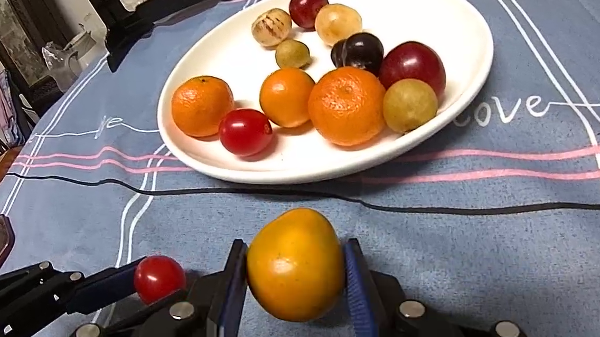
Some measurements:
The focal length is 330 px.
How far is the yellow-orange fruit from me, looking through this camera?
A) 3.9 inches
B) 2.1 inches

A)

Could a parallel gripper set to 2 inches close around the yellow-orange fruit?
A) Yes
B) No

A)

